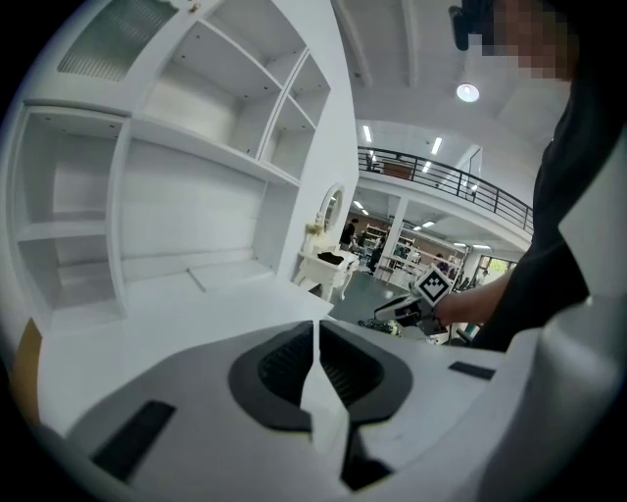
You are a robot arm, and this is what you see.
### Along the viewing direction, how far away is point (352, 296) (m)? Round it.
2.6 m

### What's the z-distance of point (445, 204) from the camera (m)? Round it.
3.2 m

### Give me the range from the camera to point (246, 199). I need it in m. Round it.
0.7 m

### Camera-to-point (254, 285) range (m)? Round it.
0.6 m

### How far does the camera sit from point (219, 267) (m)? Round it.
0.7 m

### Looking at this photo, what's the depth of point (346, 167) (m)? Round it.
1.8 m

### Any idea how far point (352, 296) is from point (219, 267) (m)? Round it.
2.4 m

### Tell me the distance from the camera to point (436, 163). I need it in m. Round it.
3.4 m

